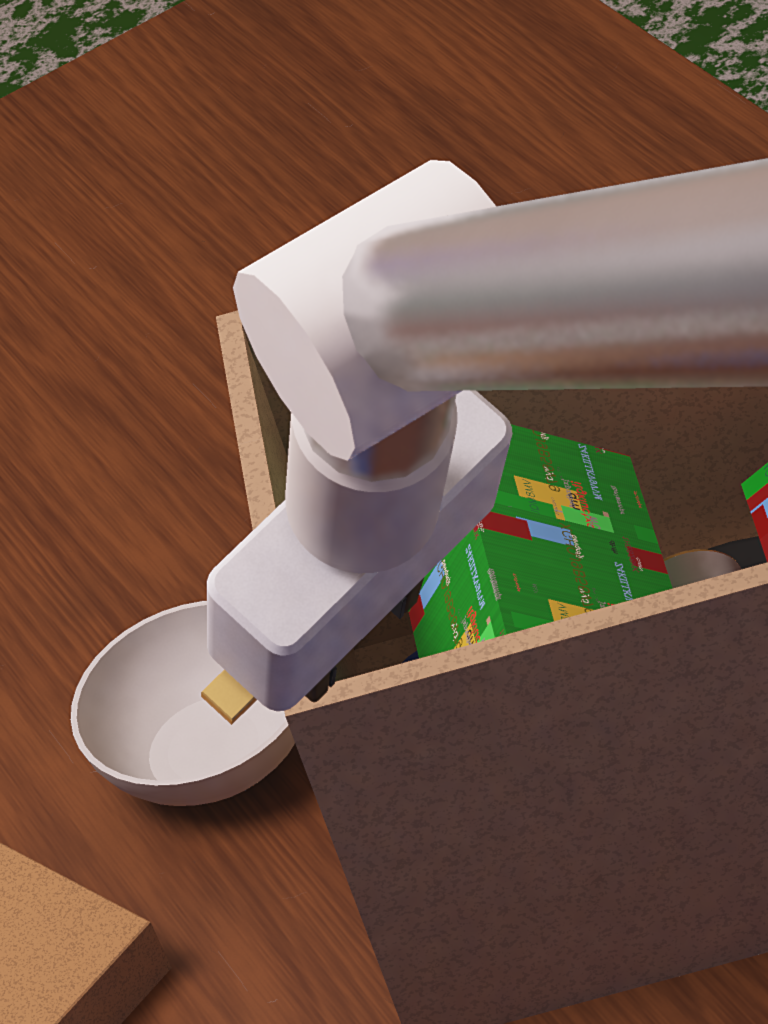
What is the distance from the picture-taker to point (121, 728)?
4.690 ft

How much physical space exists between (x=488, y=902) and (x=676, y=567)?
0.205 metres

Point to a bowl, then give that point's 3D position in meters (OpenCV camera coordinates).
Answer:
(168, 719), at (-0.108, 0.104, 1.443)

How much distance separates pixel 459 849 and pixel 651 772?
0.281ft

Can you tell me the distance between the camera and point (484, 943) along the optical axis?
4.029 feet

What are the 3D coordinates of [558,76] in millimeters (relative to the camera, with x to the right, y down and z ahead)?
(108, -268, 1775)

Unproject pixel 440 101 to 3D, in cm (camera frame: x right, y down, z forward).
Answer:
(3.5, -25.4, 178.5)

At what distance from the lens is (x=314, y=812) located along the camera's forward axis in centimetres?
138.1

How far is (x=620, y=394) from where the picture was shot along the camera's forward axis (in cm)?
136.7

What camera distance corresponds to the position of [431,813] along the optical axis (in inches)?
46.06

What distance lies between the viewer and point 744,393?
4.521ft

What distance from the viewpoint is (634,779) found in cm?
117.5

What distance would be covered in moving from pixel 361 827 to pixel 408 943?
7.8cm

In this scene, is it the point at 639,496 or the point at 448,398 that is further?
the point at 639,496

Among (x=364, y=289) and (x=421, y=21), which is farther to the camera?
(x=421, y=21)

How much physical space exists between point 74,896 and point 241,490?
0.308 m

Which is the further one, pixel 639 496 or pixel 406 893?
pixel 639 496

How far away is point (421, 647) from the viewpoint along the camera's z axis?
1.253m
